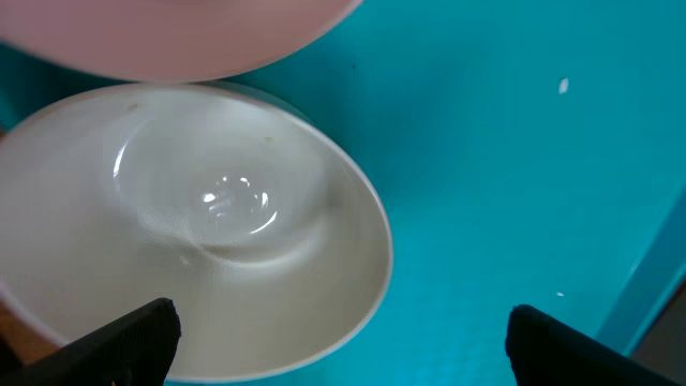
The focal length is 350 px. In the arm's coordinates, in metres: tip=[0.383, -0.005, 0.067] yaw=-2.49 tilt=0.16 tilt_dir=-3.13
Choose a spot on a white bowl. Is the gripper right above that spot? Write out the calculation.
White bowl: at (182, 197)
Spot straight below the gripper: (325, 210)
Error right in the picture ≈ -0.056 m
Error up in the picture ≈ 0.006 m
Picture right, in the arm's axes = (cos(yaw), sin(yaw)) = (cos(-2.49), sin(-2.49)) = (-0.795, -0.606)
Picture up, in the arm's axes = (-sin(yaw), cos(yaw)) = (0.606, -0.795)
Move = error right · picture right + error up · picture up = -0.056 · (-0.795, -0.606) + 0.006 · (0.606, -0.795) = (0.048, 0.029) m
Goal = tip + move = (0.383, -0.005) + (0.048, 0.029) = (0.431, 0.024) m
Length of the move = √(0.048² + 0.029²) = 0.056 m
Lined up (within 0.02 m)? 0.056 ≥ 0.02, so no
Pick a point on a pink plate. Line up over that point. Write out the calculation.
Pink plate: at (155, 41)
Spot straight below the gripper: (325, 210)
Error right in the picture ≈ -0.038 m
Error up in the picture ≈ 0.068 m
Picture right, in the arm's axes = (cos(yaw), sin(yaw)) = (cos(-2.49), sin(-2.49)) = (-0.795, -0.606)
Picture up, in the arm's axes = (-sin(yaw), cos(yaw)) = (0.606, -0.795)
Move = error right · picture right + error up · picture up = -0.038 · (-0.795, -0.606) + 0.068 · (0.606, -0.795) = (0.071, -0.031) m
Goal = tip + move = (0.383, -0.005) + (0.071, -0.031) = (0.454, -0.036) m
Length of the move = √(0.071² + (-0.031)²) = 0.077 m
Lined up before moving (within 0.02 m)? 0.077 ≥ 0.02, so no
